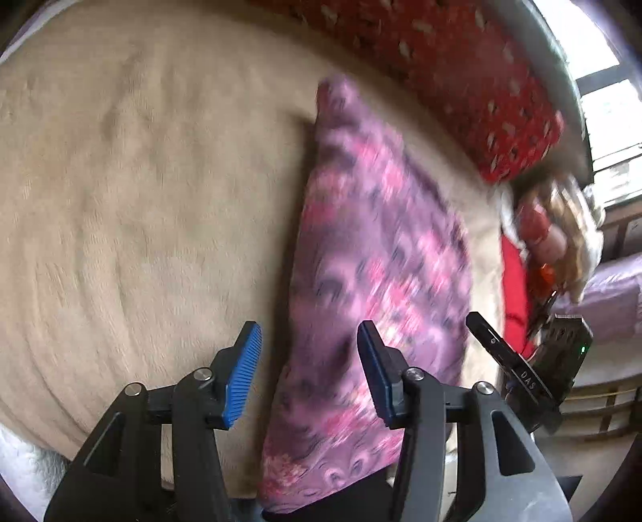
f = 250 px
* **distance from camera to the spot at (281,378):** 14.7 centimeters.
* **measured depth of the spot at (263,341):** 16.4 centimeters.
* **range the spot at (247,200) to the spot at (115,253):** 10.4 centimeters.
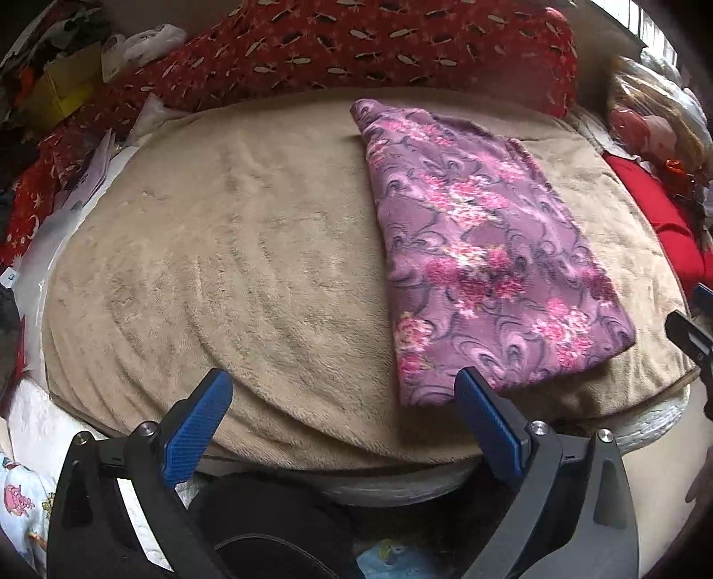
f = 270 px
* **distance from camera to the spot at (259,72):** 43.6 centimeters.
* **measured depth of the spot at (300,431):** 18.2 centimeters.
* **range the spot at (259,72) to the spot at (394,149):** 45.5 centimeters.
